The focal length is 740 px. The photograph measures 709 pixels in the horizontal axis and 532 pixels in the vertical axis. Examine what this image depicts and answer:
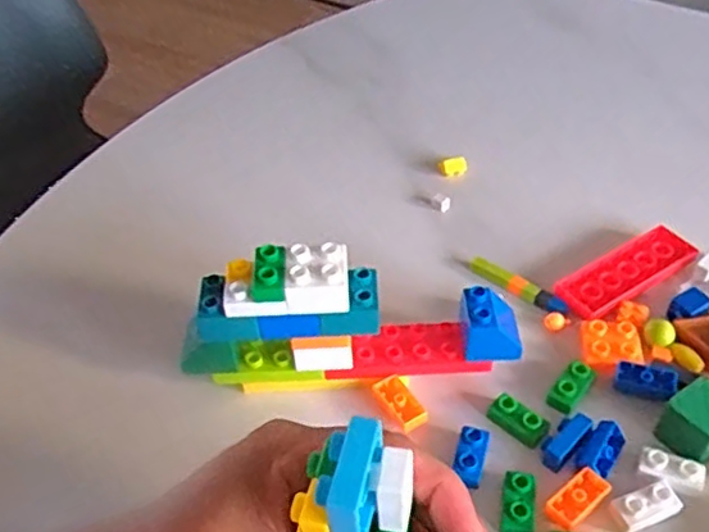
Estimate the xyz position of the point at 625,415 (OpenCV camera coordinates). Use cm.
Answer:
(14.9, 8.3, 40.2)

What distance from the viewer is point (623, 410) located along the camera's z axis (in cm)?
40.6

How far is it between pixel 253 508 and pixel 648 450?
8.97 inches

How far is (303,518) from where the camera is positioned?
0.735ft

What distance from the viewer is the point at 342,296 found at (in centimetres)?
37.4

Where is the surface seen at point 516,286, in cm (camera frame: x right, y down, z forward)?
(10.3, 1.4, 47.1)

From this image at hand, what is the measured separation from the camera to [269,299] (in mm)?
373

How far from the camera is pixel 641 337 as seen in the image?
435 millimetres

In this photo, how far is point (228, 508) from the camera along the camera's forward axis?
25.1 centimetres

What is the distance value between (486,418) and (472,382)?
2.8cm

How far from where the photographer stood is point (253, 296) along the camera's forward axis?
1.229 ft

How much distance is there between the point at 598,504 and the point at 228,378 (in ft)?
0.686

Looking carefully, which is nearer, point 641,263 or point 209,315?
point 209,315

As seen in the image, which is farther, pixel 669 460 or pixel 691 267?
pixel 691 267

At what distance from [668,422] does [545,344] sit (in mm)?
85

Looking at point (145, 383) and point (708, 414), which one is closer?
point (708, 414)

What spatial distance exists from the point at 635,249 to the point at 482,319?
0.491ft

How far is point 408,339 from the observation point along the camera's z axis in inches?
16.79

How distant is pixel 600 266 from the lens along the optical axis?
476 mm

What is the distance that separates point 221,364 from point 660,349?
0.255m

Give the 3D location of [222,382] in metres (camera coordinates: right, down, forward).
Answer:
(-0.076, 0.068, 0.420)
